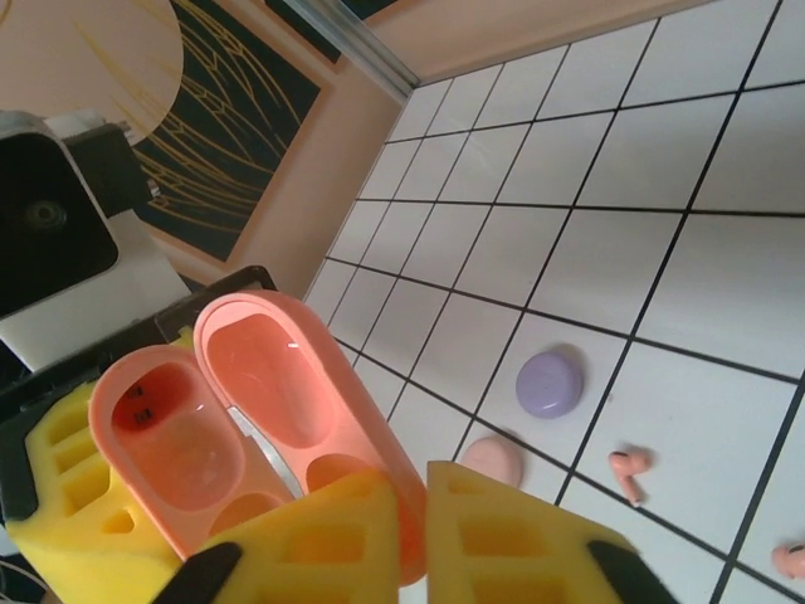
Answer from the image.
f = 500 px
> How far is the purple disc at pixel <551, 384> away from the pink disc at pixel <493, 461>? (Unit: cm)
7.0 cm.
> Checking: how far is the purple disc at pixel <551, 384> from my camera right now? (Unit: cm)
35.0 cm.
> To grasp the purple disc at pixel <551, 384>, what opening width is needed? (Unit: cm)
4.7 cm.
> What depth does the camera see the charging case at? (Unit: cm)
9.9 cm.
